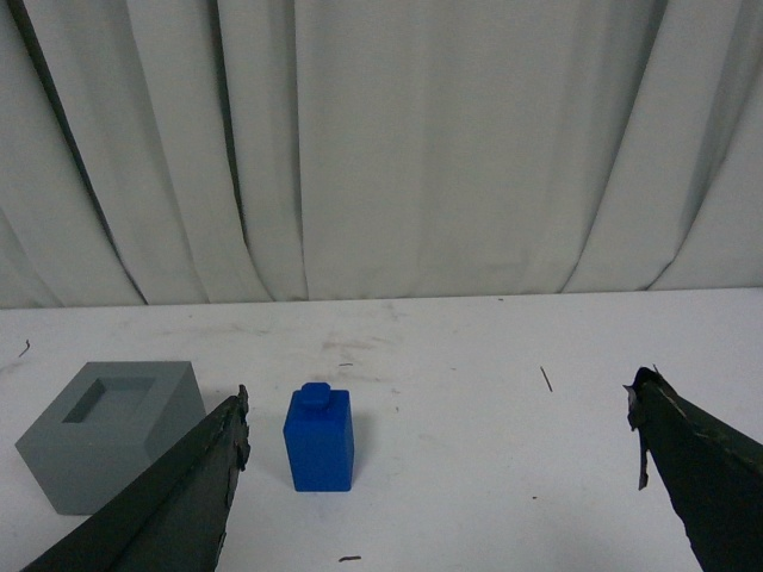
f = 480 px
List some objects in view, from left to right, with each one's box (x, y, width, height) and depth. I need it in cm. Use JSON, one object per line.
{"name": "gray box", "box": [15, 362, 190, 153], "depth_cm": 33.8}
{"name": "blue carton", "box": [284, 383, 70, 109], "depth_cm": 34.4}

